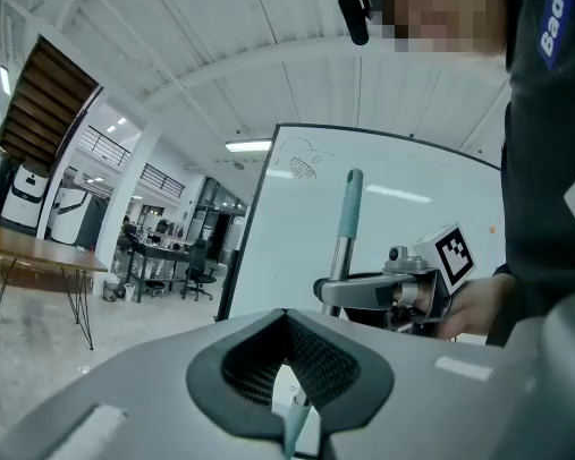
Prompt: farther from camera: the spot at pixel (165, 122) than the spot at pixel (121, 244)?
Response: No

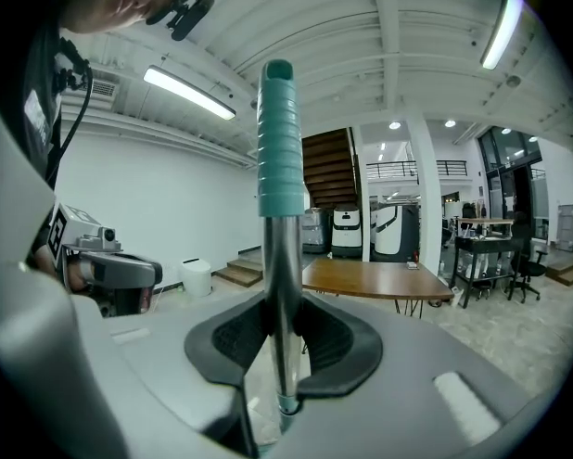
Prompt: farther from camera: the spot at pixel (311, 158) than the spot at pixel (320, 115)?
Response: Yes

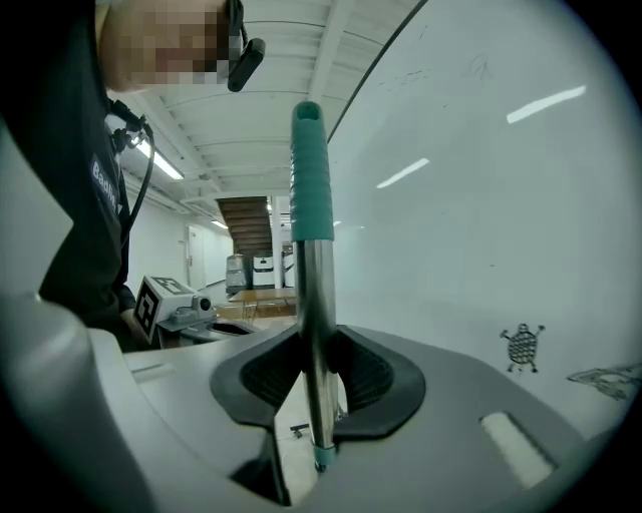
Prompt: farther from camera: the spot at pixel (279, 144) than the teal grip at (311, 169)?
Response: Yes

